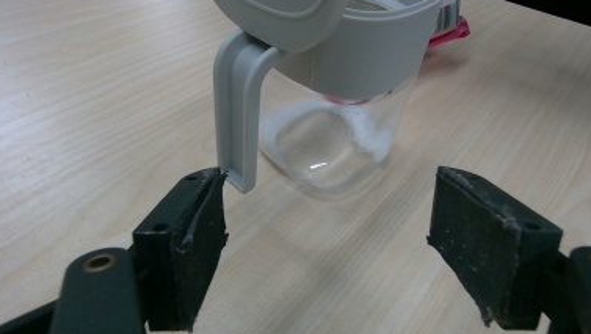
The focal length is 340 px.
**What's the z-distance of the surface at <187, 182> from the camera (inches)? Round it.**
4

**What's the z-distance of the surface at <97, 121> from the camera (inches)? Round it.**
9

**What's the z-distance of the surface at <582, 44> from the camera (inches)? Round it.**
14

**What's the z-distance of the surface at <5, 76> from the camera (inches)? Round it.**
10

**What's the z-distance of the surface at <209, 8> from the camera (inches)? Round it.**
14

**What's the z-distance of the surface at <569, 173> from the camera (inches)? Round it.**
9

